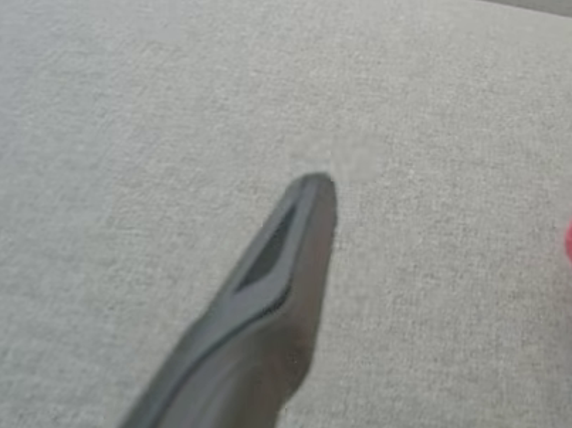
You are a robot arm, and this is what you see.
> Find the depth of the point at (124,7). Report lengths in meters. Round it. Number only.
0.39
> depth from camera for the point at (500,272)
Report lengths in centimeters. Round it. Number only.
24
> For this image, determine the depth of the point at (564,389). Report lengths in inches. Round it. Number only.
8
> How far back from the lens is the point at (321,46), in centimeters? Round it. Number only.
36
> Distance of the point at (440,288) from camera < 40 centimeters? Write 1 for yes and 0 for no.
1
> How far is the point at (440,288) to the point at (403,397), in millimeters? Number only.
43
